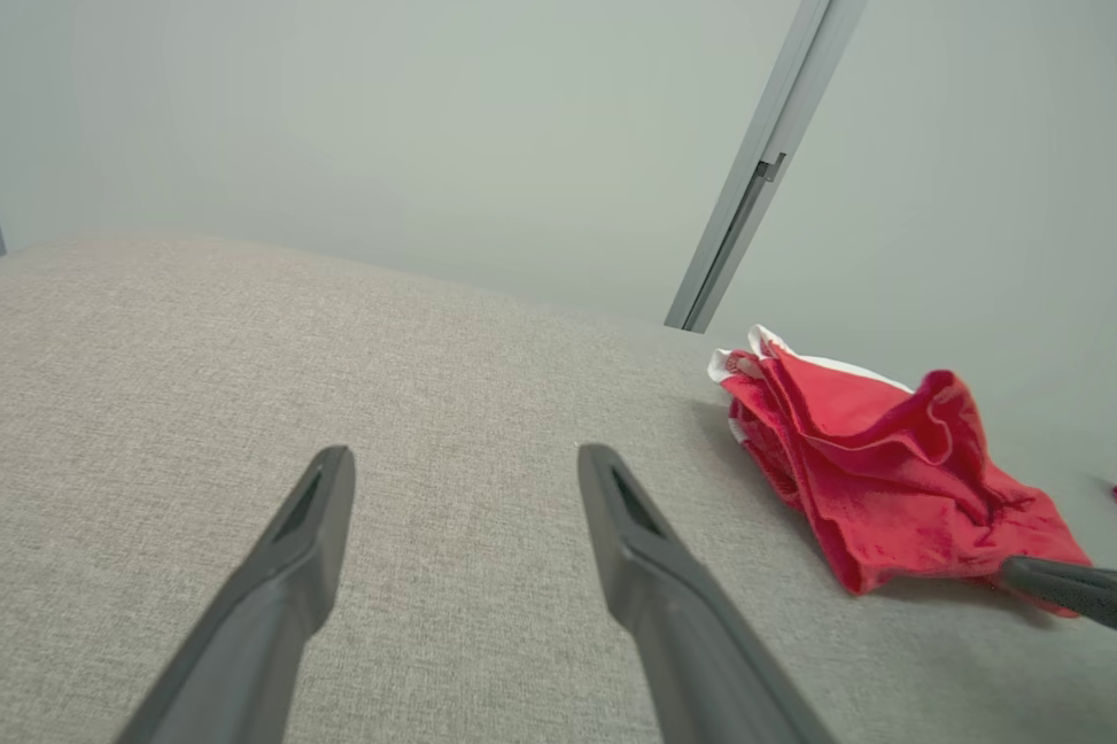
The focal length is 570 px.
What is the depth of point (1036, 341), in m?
0.799
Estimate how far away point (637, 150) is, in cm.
70.0
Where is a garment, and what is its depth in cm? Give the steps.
Location: (881, 475)
Opposite edges: (810, 524), (976, 404)
Apparent size = √((976 - 810)² + (524 - 404)²) = 205 px
Physical size ≈ 8.7 cm
Depth = focal length × physical size / apparent size = 570 × 8.7 / 205 = 24.2 cm
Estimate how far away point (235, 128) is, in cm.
70.6
